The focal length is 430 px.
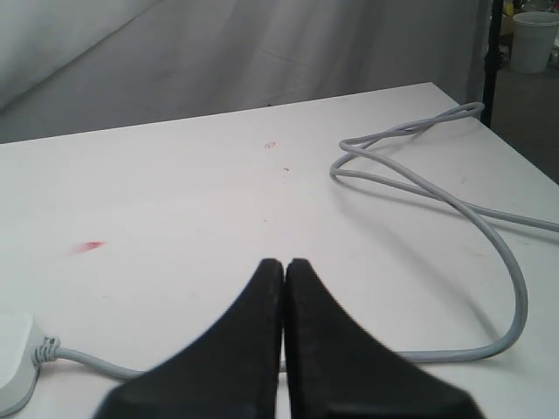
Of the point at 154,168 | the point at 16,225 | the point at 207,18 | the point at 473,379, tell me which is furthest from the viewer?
the point at 207,18

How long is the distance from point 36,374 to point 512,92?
246.0cm

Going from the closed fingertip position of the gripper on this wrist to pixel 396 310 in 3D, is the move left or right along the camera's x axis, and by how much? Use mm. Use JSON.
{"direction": "right", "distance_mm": 89}

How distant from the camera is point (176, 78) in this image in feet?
3.055

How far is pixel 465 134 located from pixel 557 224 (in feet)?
0.631

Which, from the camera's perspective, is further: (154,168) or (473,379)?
(154,168)

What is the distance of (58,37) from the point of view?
843mm

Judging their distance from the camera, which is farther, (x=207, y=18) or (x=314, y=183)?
(x=207, y=18)

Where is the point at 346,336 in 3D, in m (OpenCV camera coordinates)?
(0.012, 0.026, 0.077)

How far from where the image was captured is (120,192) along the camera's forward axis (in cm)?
51.4

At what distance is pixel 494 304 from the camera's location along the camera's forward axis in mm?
328

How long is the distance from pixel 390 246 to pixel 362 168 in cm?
13.4

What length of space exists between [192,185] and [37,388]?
26.1 cm

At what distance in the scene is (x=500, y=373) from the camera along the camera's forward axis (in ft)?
0.925

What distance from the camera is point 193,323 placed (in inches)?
13.43

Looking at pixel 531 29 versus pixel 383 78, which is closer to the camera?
pixel 383 78

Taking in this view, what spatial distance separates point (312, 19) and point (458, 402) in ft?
3.083

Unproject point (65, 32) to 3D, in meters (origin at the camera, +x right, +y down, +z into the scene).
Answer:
(-0.412, -0.306, 0.842)

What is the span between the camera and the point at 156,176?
1.754ft

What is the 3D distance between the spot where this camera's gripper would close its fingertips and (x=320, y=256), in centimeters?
27.3

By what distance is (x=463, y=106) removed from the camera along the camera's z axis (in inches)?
22.61

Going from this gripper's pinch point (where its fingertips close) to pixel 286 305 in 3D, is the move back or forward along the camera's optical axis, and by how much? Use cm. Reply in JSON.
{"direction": "back", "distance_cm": 2.0}

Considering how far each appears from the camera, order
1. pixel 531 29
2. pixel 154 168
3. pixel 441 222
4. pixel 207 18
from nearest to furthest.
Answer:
1. pixel 441 222
2. pixel 154 168
3. pixel 207 18
4. pixel 531 29

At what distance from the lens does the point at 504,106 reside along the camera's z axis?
7.004 feet

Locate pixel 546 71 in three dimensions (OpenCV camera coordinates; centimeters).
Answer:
(149.7, -66.8, 242.9)

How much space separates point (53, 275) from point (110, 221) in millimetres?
83

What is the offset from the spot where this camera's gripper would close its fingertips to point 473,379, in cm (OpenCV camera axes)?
(12.5, 8.8, 16.1)
